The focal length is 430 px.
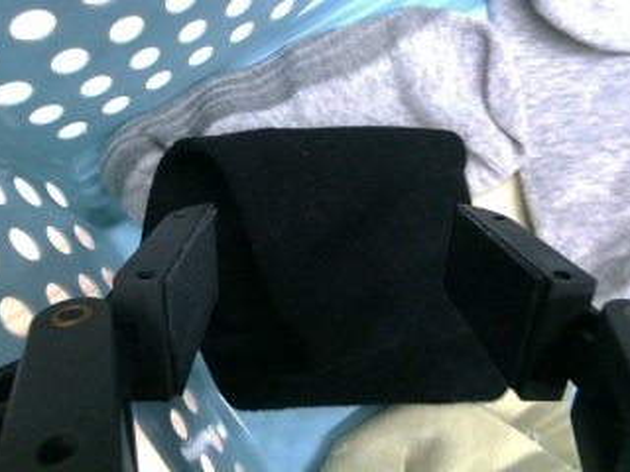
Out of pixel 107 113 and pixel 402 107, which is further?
pixel 402 107

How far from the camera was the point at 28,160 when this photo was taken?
121mm

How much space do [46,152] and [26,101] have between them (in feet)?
0.093

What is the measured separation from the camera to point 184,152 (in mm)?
106

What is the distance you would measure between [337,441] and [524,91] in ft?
0.484

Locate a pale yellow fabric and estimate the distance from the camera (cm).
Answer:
[440, 437], 15.4 cm

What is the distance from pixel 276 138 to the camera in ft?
0.346

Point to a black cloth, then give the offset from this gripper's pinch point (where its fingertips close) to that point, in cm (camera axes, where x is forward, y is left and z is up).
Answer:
(333,274), offset (-0.4, 0.3, -0.8)

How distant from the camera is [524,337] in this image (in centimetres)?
7.7

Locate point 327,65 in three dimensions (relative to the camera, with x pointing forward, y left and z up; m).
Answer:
(0.151, -0.004, 0.060)

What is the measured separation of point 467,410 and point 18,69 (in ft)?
0.550

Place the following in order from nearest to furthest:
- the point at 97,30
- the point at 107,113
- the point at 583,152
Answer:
1. the point at 97,30
2. the point at 107,113
3. the point at 583,152

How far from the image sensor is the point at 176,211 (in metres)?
0.096

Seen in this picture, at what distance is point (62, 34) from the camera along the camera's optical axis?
9.0 centimetres

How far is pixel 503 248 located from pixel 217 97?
10.6cm

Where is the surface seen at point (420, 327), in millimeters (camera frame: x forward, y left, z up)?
(123, -30, -26)

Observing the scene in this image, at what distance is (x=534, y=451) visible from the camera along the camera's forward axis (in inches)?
6.06

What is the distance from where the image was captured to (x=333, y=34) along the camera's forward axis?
153 millimetres

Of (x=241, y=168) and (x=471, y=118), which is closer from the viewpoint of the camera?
(x=241, y=168)
